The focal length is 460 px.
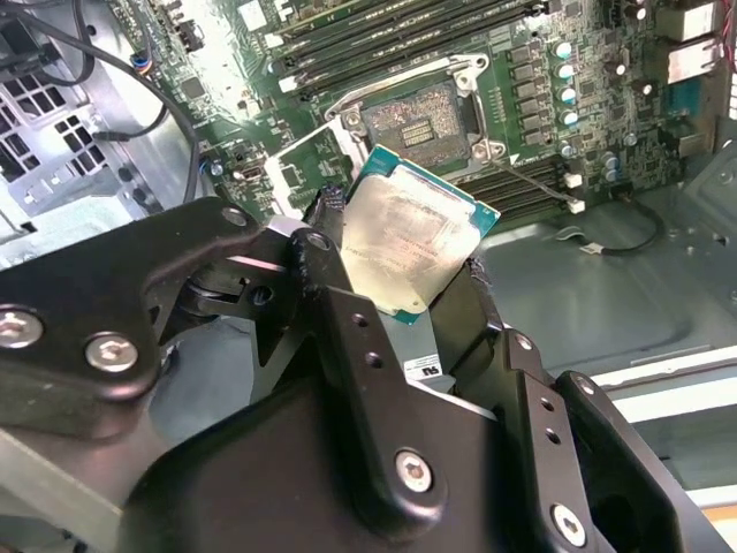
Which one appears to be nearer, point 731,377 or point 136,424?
point 136,424

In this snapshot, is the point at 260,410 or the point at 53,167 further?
the point at 53,167

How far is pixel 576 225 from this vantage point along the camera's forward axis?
313mm

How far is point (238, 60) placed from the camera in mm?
269

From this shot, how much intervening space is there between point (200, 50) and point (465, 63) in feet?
0.509

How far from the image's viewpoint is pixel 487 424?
3.53 inches

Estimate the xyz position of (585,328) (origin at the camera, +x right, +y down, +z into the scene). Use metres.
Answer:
(0.118, 0.029, 0.245)

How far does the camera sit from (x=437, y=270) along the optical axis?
149 mm

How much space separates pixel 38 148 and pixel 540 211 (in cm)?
31.8

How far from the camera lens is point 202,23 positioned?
0.845 feet

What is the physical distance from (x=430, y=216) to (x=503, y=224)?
0.673ft

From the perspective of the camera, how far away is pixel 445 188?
0.453 feet

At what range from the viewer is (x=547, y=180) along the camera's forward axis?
305mm

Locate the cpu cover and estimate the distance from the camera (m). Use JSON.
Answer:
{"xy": [302, 174], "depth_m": 0.310}

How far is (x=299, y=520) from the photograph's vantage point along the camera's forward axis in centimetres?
5.6

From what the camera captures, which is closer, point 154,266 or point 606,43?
point 154,266

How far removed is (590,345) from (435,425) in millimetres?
185

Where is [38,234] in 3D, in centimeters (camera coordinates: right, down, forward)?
(-17.7, -2.2, 24.5)
